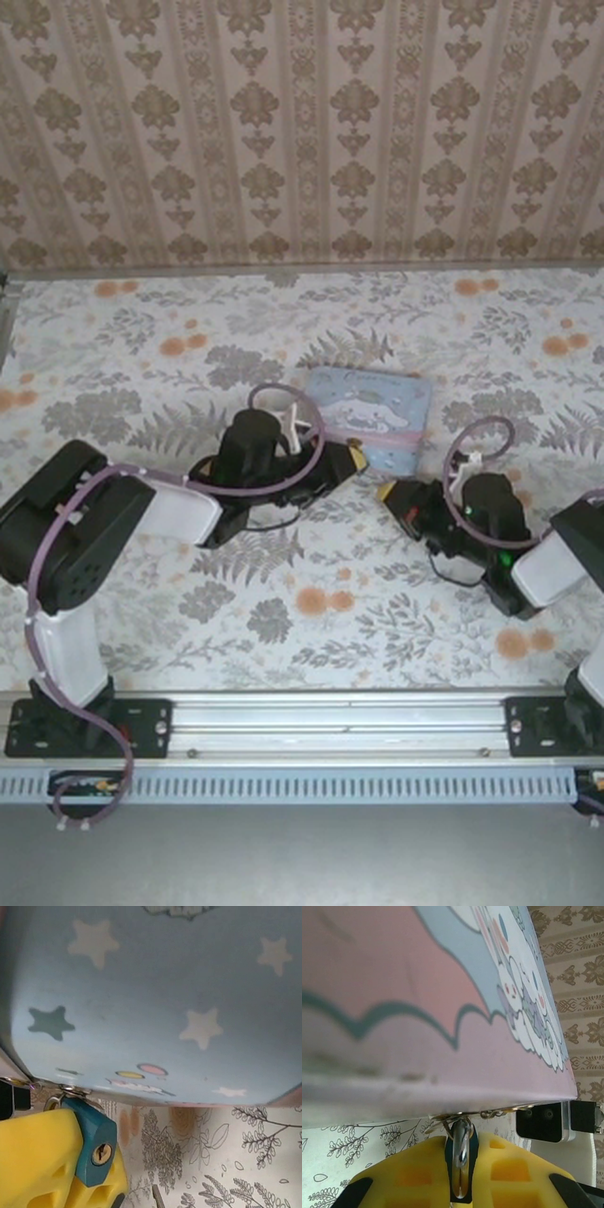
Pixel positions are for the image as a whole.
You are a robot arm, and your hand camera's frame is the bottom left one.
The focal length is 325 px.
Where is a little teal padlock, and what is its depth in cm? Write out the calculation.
Pixel: (95, 1141)
Edges: (85, 1102), (102, 1181)
Size in pixels = sqrt((102 - 85)**2 + (1181 - 1102)**2) = 81 px
Real size ~ 2.9 cm
Depth = focal length * real size / size in pixels = 325 * 2.9 / 81 = 11.6 cm
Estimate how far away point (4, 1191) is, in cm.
10.2
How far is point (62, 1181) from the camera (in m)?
0.11
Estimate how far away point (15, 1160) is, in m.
0.10
